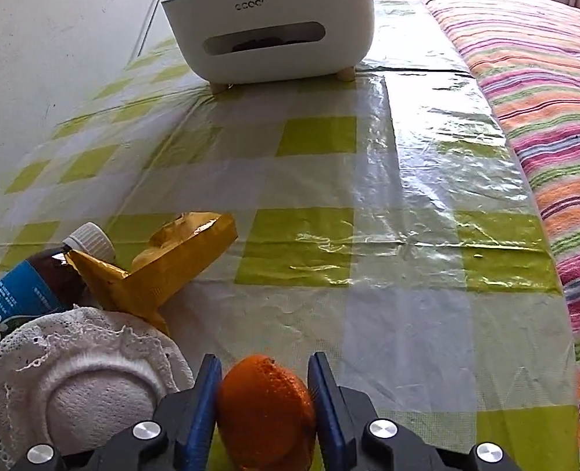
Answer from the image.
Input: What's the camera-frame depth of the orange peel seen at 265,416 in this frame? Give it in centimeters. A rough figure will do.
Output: 9
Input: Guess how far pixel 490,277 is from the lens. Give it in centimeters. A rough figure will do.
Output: 15
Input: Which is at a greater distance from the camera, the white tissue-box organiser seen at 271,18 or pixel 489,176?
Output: white tissue-box organiser seen at 271,18
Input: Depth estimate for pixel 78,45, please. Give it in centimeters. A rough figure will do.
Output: 67
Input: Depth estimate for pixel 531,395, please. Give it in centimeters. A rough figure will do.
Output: 11
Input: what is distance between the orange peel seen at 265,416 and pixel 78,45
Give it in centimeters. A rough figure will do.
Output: 93
